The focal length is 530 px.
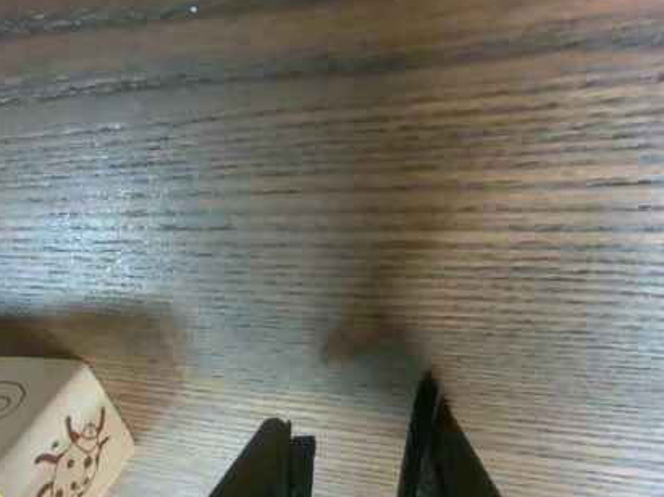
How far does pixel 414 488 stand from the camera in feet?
0.281

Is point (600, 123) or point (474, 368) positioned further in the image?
point (474, 368)

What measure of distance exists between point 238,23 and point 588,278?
59mm

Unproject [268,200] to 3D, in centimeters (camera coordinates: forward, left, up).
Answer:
(8.1, 1.0, 0.7)

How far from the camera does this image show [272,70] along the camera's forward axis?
0.231ft

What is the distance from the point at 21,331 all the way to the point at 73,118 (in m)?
0.061

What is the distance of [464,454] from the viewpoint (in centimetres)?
7.4

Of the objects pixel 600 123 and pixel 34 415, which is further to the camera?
pixel 34 415

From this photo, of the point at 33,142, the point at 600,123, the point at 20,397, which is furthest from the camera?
the point at 20,397

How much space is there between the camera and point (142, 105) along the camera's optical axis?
7.9 cm

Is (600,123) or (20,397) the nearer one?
(600,123)

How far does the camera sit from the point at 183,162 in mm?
82

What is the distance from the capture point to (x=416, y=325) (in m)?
0.087

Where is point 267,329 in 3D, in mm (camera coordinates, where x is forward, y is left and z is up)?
(97, 12, -15)

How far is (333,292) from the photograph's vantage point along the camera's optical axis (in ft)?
0.288

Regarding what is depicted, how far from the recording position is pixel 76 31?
0.246ft

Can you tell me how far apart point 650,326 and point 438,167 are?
0.127 feet

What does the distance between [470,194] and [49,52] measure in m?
0.066

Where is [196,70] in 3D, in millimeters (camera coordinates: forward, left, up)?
(73, 19, 25)

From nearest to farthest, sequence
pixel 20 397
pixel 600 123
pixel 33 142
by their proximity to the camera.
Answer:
1. pixel 600 123
2. pixel 33 142
3. pixel 20 397

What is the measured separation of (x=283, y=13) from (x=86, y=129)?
1.55 inches

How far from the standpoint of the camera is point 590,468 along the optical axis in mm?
94
